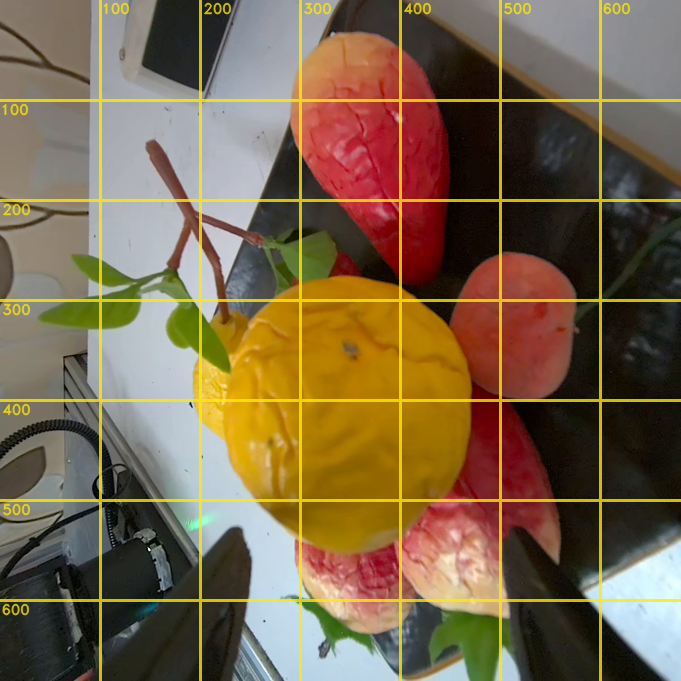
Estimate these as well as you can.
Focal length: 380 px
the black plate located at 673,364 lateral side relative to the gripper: Right
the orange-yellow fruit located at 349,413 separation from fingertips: 4 cm
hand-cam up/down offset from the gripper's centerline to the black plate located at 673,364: Up by 3 cm
